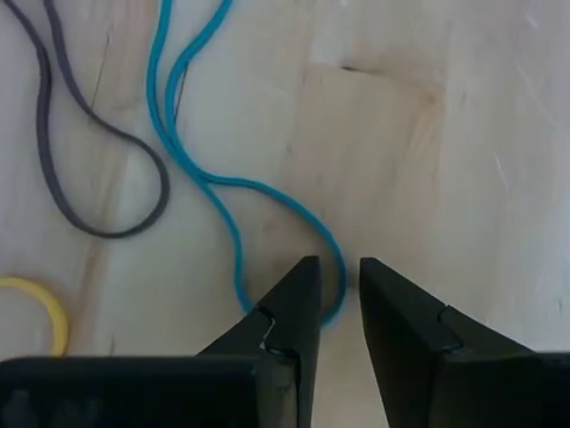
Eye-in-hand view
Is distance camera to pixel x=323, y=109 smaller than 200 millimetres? Yes.
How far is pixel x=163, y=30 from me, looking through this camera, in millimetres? 111 millimetres.
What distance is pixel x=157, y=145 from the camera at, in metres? 0.109 metres from the camera.
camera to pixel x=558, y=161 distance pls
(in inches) About 4.4 inches from the camera.
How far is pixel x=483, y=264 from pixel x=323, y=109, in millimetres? I get 65 millimetres.
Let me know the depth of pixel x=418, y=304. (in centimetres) Roughly 7.5 centimetres.
